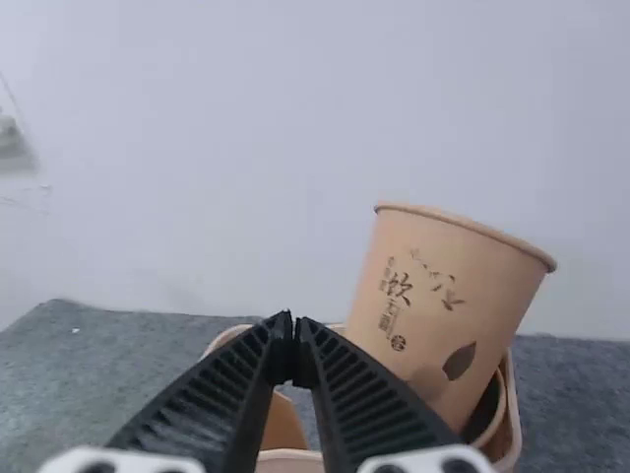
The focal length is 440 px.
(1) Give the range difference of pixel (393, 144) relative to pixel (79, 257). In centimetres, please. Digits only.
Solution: -21
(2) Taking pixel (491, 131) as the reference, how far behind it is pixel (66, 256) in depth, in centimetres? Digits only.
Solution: 25
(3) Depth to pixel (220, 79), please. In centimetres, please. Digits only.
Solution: 41
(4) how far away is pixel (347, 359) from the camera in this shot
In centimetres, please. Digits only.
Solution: 11
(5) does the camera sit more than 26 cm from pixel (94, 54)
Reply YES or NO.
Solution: YES.
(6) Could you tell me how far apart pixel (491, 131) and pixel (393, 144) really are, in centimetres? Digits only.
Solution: 8
